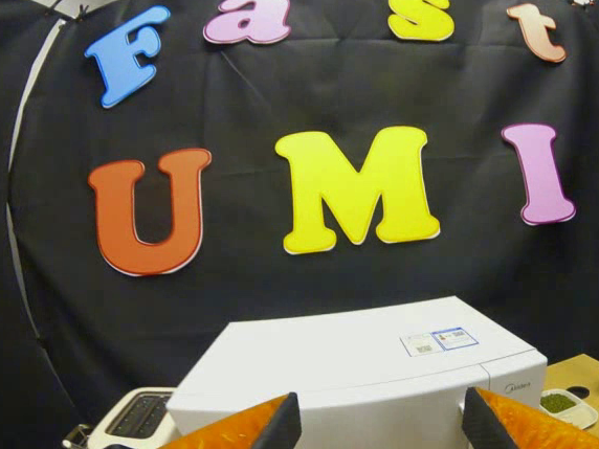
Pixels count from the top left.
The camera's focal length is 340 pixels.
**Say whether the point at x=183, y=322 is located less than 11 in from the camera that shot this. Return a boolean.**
False

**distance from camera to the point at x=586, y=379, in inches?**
16.1

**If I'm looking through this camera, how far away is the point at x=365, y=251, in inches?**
27.0

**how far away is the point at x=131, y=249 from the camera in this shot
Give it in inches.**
26.0

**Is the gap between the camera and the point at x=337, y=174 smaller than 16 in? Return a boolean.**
False

